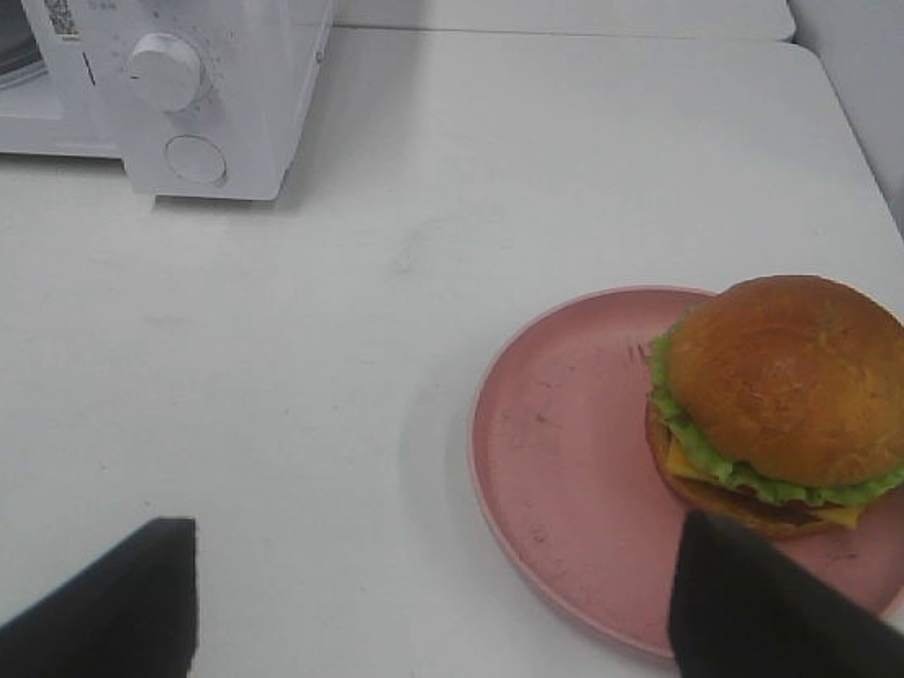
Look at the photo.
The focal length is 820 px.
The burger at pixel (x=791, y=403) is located 254 mm from the end effector's fingertips.
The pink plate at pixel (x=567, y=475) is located 289 mm from the end effector's fingertips.
